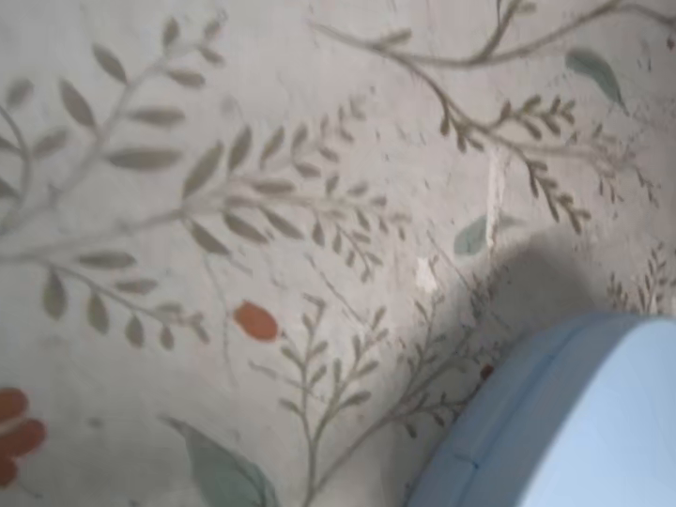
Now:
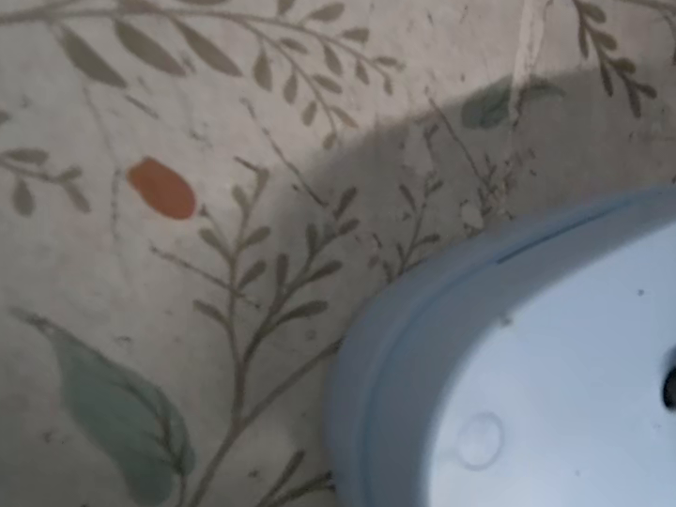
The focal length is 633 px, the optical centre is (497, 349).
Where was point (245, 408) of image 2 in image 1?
[316, 477]
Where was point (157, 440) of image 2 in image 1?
[257, 506]
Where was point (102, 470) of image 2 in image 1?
out of view
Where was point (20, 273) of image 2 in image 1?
[164, 390]
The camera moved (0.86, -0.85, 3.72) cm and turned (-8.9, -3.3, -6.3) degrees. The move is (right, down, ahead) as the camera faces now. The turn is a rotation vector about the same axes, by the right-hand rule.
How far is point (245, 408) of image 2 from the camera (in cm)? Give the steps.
Same point in image 1: (316, 477)
Lens distortion: small, but non-square pixels can throw off triangulation
Depth ≈ 10.1 cm
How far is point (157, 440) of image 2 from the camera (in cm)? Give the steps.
Same point in image 1: (257, 506)
Lens distortion: small, but non-square pixels can throw off triangulation
Depth ≈ 9.5 cm
